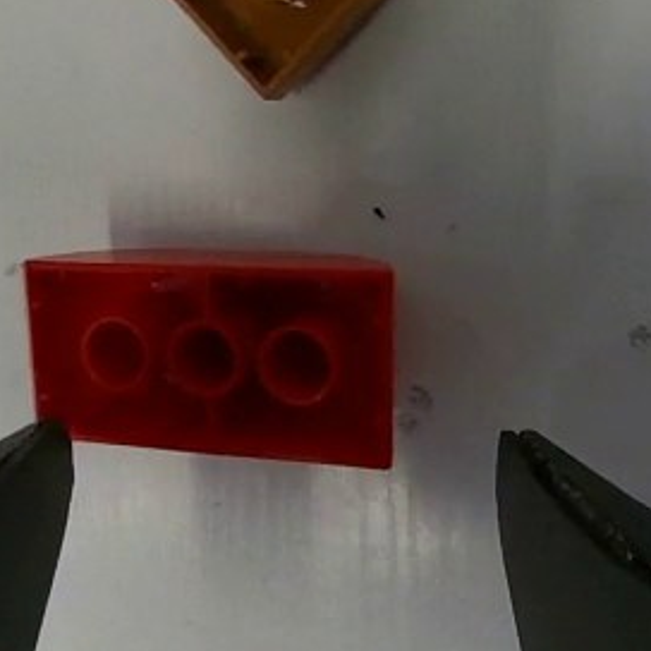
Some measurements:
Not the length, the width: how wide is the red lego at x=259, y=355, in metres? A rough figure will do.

Somewhere near 0.03m.

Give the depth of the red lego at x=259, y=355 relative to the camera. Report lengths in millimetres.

150mm or so.

